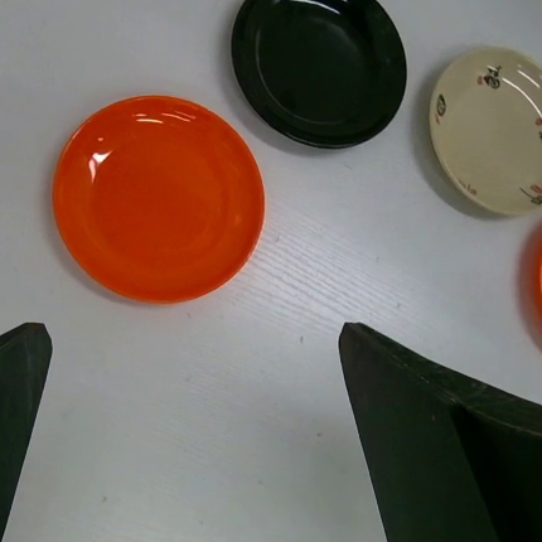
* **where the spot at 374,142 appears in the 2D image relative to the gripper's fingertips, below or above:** above
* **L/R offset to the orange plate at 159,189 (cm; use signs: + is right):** -3
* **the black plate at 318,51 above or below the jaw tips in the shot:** above
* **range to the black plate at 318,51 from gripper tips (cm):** 33
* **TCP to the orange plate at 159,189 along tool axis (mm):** 196
